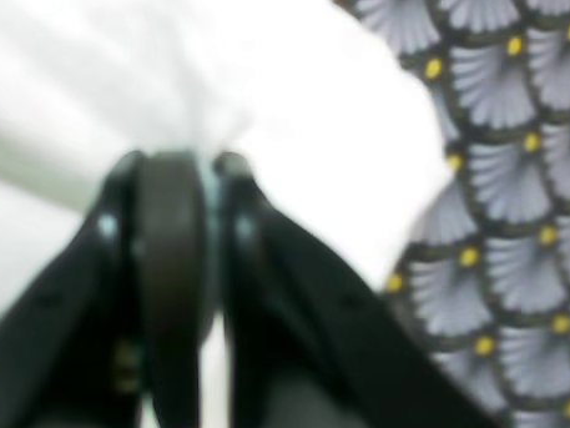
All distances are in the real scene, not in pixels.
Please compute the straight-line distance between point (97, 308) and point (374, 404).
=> 37 mm
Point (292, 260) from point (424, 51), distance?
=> 135 mm
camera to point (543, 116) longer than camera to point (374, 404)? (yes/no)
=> yes
